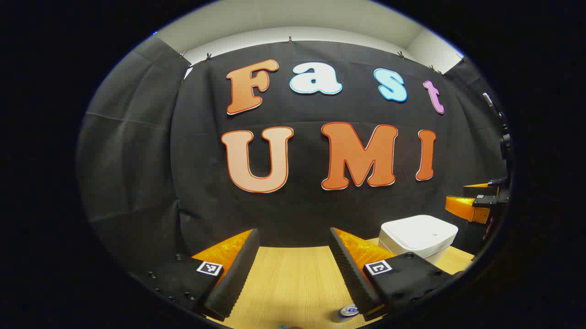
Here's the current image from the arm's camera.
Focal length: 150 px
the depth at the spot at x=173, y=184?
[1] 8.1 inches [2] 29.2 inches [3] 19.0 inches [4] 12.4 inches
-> [3]
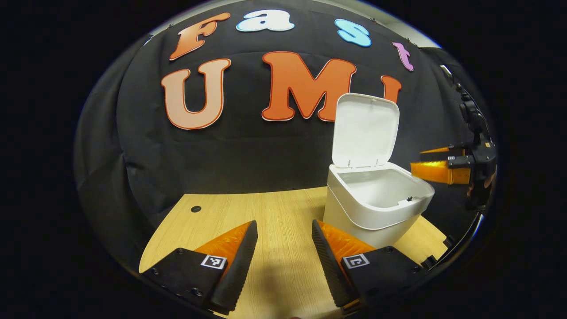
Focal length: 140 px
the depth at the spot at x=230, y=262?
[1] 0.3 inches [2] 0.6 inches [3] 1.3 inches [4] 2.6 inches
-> [4]
